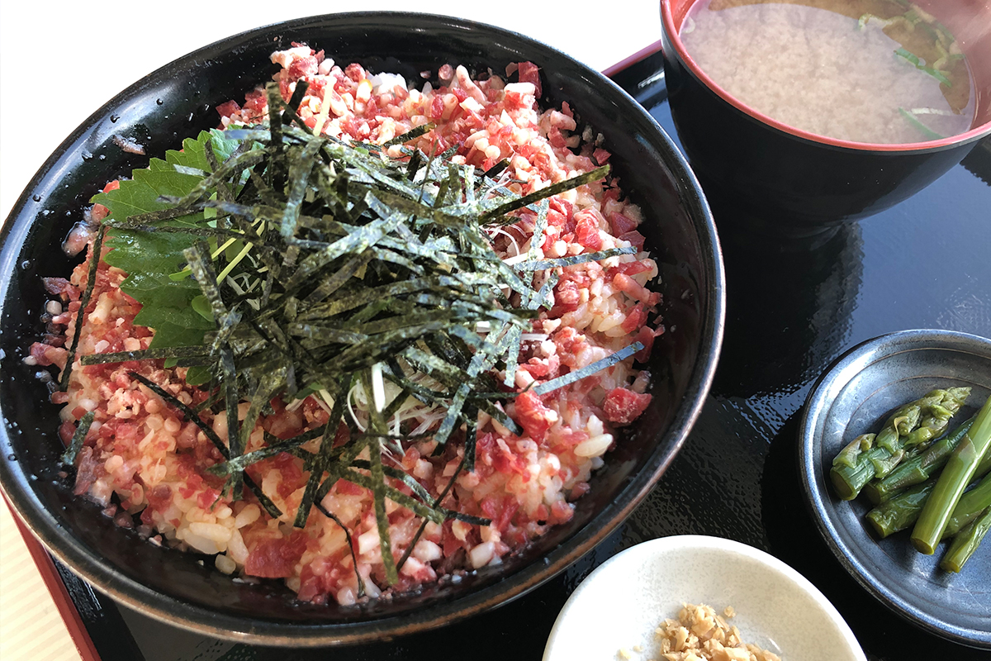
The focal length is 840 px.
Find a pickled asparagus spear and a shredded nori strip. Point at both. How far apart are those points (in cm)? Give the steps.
Pickled asparagus spear: at (898, 439), depth ~ 23.1 cm
Shredded nori strip: at (84, 304), depth ~ 22.1 cm
Difference across the image ~ 22.1 cm
Depth difference = 23.1 - 22.1 = 1.0 cm
Total distance = sqrt(difference across the image**2 + depth difference**2) = sqrt(22.1**2 + 1.0**2) = 22.1 cm
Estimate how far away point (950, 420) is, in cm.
23.9
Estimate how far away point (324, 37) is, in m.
0.256
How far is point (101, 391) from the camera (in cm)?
21.3
